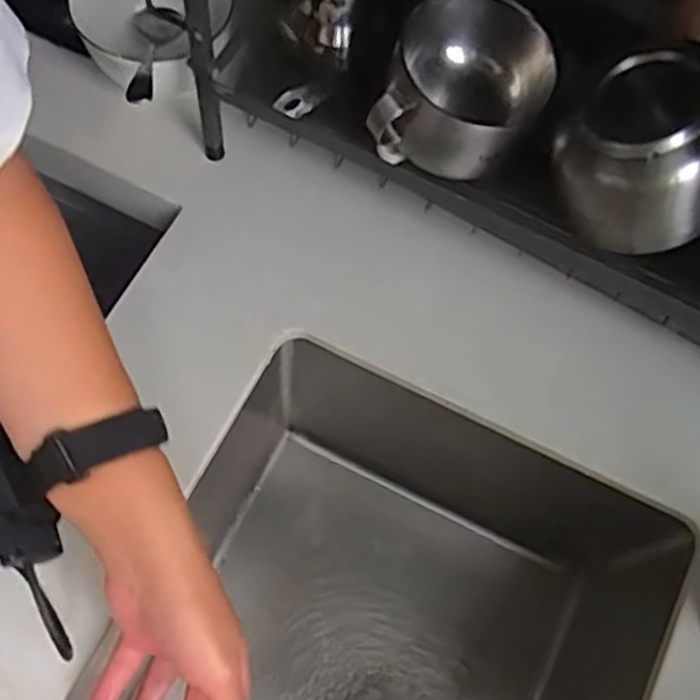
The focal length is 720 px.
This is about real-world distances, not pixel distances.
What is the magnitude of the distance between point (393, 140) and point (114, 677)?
40.2cm

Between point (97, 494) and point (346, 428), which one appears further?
point (346, 428)

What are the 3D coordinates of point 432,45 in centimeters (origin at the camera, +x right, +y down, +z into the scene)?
(5.3, -19.9, 54.1)

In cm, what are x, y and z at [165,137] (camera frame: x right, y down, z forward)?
(-15.5, -16.8, 63.1)

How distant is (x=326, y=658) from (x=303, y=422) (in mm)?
238

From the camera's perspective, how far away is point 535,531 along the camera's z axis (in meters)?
0.694

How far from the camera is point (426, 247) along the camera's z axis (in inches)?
24.27

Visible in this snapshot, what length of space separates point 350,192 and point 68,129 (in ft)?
0.771

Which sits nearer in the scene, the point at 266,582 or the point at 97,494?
the point at 97,494

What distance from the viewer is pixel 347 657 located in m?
0.652

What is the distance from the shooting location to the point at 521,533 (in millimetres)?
701

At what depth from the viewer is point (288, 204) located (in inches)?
24.34

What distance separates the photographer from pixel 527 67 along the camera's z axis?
0.537 meters

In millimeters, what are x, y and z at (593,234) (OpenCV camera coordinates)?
(165, -73, 529)

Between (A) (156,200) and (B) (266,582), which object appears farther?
(B) (266,582)

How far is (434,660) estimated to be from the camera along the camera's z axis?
2.156ft

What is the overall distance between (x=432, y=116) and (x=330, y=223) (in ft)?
0.449

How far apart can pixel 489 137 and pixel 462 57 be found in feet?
0.296

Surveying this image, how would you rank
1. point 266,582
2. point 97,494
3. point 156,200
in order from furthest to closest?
point 266,582 > point 156,200 > point 97,494

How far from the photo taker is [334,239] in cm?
61.1

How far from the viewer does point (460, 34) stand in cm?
55.6

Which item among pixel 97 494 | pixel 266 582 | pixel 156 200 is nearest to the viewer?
pixel 97 494

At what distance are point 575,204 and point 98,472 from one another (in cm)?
35.6
